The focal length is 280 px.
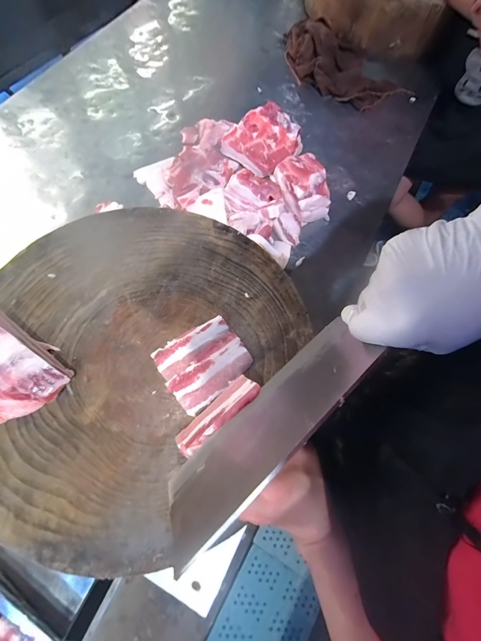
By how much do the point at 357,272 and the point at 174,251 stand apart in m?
0.334

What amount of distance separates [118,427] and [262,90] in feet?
2.463

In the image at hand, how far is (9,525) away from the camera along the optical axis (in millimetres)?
258

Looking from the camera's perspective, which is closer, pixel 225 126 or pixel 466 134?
pixel 225 126

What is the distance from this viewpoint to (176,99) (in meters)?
0.609

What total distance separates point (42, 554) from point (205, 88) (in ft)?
2.743

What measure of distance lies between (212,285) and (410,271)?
235 millimetres

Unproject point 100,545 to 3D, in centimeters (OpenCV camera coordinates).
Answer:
(-13.0, 20.8, 25.9)

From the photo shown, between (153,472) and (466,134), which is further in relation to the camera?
(466,134)

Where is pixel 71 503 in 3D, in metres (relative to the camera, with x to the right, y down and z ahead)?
(-0.162, 0.176, 0.269)

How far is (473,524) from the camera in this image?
0.138 metres

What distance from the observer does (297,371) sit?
0.841 feet

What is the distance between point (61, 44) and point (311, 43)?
0.923 metres

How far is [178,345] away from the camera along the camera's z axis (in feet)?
1.072

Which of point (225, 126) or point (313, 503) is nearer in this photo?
point (313, 503)

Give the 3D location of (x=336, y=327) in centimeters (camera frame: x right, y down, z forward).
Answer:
(9.5, 0.7, 27.5)

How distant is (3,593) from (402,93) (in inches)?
42.99

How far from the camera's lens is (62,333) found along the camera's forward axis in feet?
1.072

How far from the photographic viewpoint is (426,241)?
0.188m

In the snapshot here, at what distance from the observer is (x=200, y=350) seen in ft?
1.078

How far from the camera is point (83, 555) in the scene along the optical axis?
0.257 metres

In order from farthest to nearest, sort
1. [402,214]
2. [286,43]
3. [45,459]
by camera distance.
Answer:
[402,214], [286,43], [45,459]

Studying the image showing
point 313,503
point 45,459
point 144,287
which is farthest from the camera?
point 144,287
